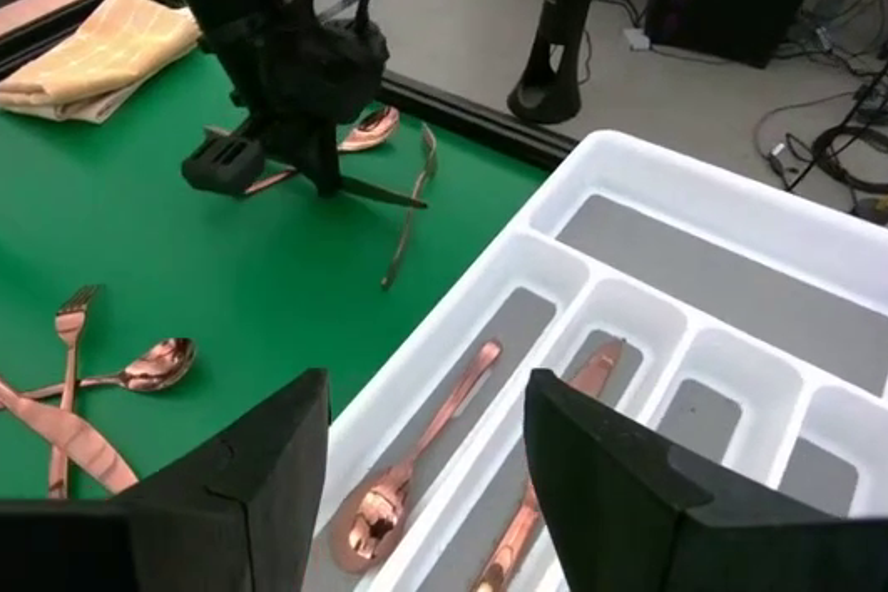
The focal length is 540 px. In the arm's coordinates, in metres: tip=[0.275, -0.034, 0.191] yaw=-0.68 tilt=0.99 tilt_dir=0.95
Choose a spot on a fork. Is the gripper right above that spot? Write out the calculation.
Fork: pixel (69, 321)
Going straight down, the gripper lands at: (436, 564)
Offset right in the image ≈ -0.232 m
Offset up in the image ≈ 0.145 m
Image right, in the arm's axes = (cos(yaw), sin(yaw)) = (cos(-0.68), sin(-0.68)) = (0.778, -0.629)
Image up, in the arm's axes = (-sin(yaw), cos(yaw)) = (0.629, 0.778)
Move = offset right · image right + offset up · image up = -0.232 · (0.778, -0.629) + 0.145 · (0.629, 0.778) = (-0.089, 0.259) m
Goal = tip + move = (0.275, -0.034) + (-0.089, 0.259) = (0.186, 0.225) m
Distance to move = √((-0.089)² + 0.259²) = 0.274 m
Lined up (within 0.02 m)? 0.274 ≥ 0.02, so no
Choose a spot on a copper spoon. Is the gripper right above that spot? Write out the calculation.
Copper spoon: pixel (378, 124)
Going straight down, the gripper lands at: (436, 564)
Offset right in the image ≈ -0.028 m
Offset up in the image ≈ 0.356 m
Image right, in the arm's axes = (cos(yaw), sin(yaw)) = (cos(-0.68), sin(-0.68)) = (0.778, -0.629)
Image up, in the arm's axes = (-sin(yaw), cos(yaw)) = (0.629, 0.778)
Move = offset right · image right + offset up · image up = -0.028 · (0.778, -0.629) + 0.356 · (0.629, 0.778) = (0.202, 0.295) m
Goal = tip + move = (0.275, -0.034) + (0.202, 0.295) = (0.477, 0.261) m
Distance to move = √(0.202² + 0.295²) = 0.358 m
Lined up (within 0.02 m)? 0.358 ≥ 0.02, so no
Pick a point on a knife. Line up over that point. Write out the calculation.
Knife: pixel (56, 423)
Going straight down, the gripper lands at: (436, 564)
Offset right in the image ≈ -0.226 m
Offset up in the image ≈ 0.079 m
Image right, in the arm's axes = (cos(yaw), sin(yaw)) = (cos(-0.68), sin(-0.68)) = (0.778, -0.629)
Image up, in the arm's axes = (-sin(yaw), cos(yaw)) = (0.629, 0.778)
Move = offset right · image right + offset up · image up = -0.226 · (0.778, -0.629) + 0.079 · (0.629, 0.778) = (-0.126, 0.204) m
Goal = tip + move = (0.275, -0.034) + (-0.126, 0.204) = (0.149, 0.170) m
Distance to move = √((-0.126)² + 0.204²) = 0.240 m
Lined up already (within 0.02 m)? 0.240 ≥ 0.02, so no
